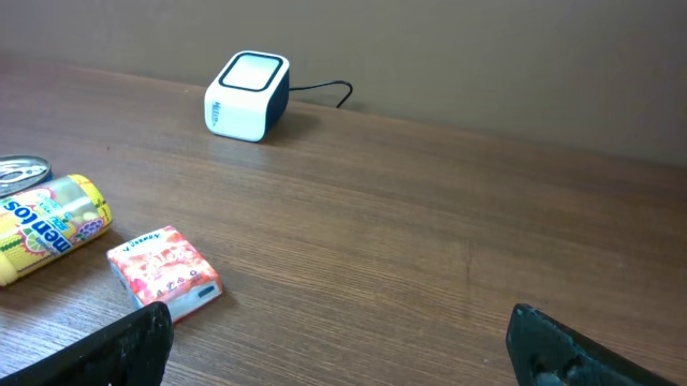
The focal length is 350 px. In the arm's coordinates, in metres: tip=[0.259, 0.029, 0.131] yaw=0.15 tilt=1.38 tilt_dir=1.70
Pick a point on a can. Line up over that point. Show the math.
Can: pixel (56, 214)
Spot straight below the gripper: below the picture
Error right in the picture ≈ -0.210 m
Error up in the picture ≈ 0.148 m
Picture right, in the arm's axes = (cos(yaw), sin(yaw)) = (cos(0.15), sin(0.15)) = (0.989, 0.149)
Picture up, in the arm's axes = (-sin(yaw), cos(yaw)) = (-0.149, 0.989)
Move = error right × picture right + error up × picture up = -0.210 × (0.989, 0.149) + 0.148 × (-0.149, 0.989) = (-0.230, 0.115) m
Goal = tip + move = (0.259, 0.029) + (-0.230, 0.115) = (0.029, 0.144) m
Distance to move = √((-0.230)² + 0.115²) = 0.257 m
Lined up before moving (within 0.02 m)? 0.257 ≥ 0.02, so no
